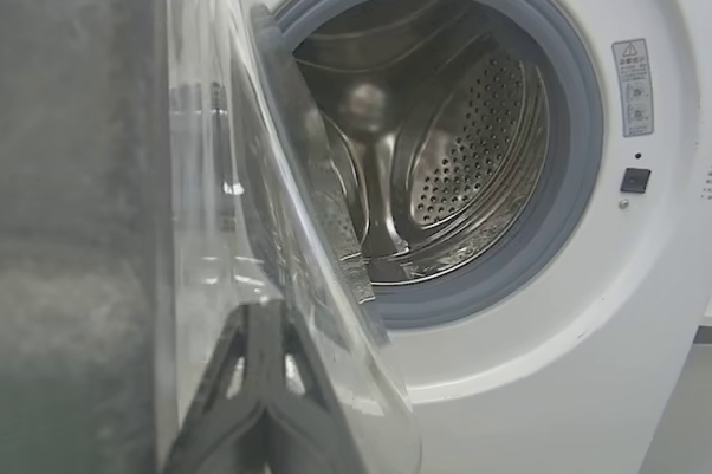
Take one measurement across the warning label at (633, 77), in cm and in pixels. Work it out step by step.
Physical size ≈ 8.0 cm
Endpoints: (629, 41), (641, 135)
Size in pixels = √((641 − 629)² + (135 − 41)²) = 95 px
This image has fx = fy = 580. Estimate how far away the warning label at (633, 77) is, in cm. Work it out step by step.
Distance = focal length × physical size / size in pixels = 580 × 8.0 / 95 = 48.8 cm
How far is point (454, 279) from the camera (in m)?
0.58
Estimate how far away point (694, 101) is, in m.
0.47
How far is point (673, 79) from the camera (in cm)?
47.5
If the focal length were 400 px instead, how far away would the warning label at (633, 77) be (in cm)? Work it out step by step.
Distance = focal length × physical size / size in pixels = 400 × 8.0 / 95 = 33.7 cm
